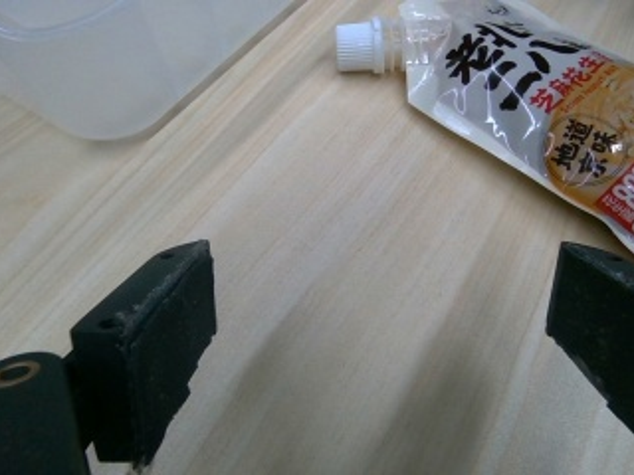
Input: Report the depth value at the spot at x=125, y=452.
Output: Measured from the camera, the spot at x=125, y=452 is 2.6 in away.
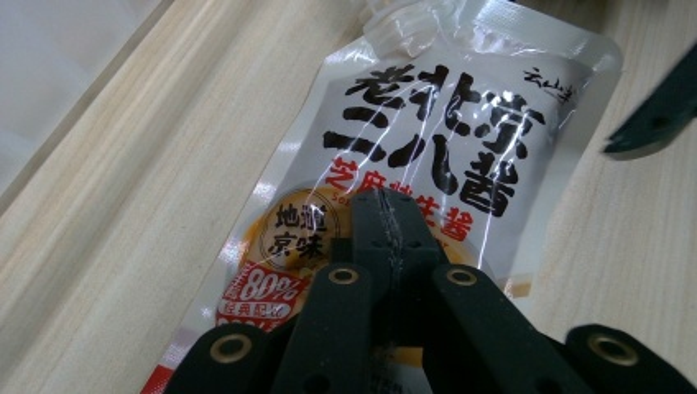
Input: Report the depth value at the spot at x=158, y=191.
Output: Measured from the camera, the spot at x=158, y=191 is 4.4 in away.
